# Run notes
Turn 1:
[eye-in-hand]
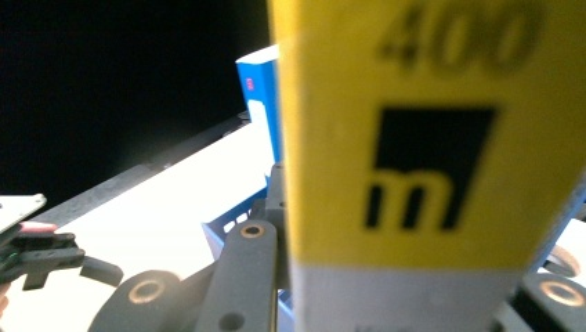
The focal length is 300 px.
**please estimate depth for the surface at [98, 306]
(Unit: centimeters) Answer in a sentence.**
I'd say 34.8cm.

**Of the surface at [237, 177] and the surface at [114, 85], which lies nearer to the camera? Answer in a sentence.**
The surface at [237, 177] sits closer.

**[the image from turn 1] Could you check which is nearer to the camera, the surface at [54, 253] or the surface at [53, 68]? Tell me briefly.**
Closer: the surface at [54, 253]

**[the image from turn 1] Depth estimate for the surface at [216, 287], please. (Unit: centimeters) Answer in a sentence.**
It's roughly 6.3cm from the lens.

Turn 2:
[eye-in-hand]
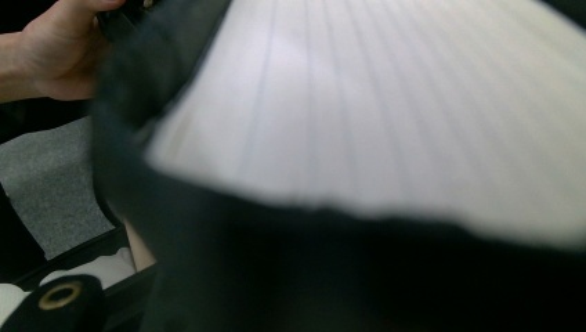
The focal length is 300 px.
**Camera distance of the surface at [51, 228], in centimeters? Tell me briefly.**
118.5cm from the camera.

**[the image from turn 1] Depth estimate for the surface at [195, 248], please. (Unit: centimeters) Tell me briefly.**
Somewhere near 40.6cm.

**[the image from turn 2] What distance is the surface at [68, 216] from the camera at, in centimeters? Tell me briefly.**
122.2cm, roughly.

